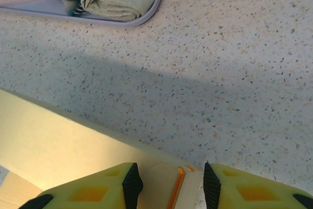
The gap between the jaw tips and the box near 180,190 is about 0.3 inches.
